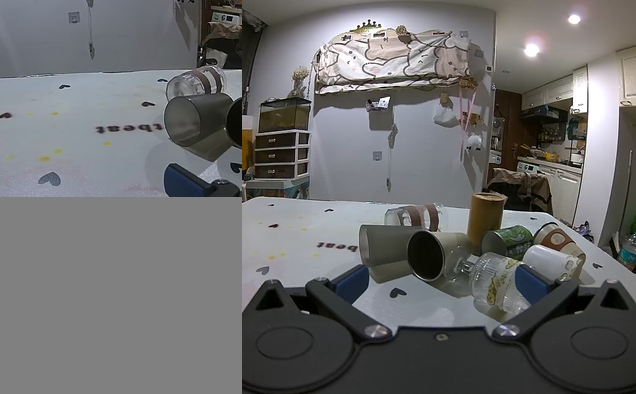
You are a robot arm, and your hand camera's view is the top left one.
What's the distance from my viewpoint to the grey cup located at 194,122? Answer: Around 36.5 cm.
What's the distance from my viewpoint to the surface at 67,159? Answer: Around 35.4 cm.
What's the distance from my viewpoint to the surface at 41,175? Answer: Around 31.8 cm.
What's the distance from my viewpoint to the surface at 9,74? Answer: Around 130.3 cm.
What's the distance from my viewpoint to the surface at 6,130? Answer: Around 42.8 cm.
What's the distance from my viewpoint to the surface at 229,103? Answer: Around 41.2 cm.
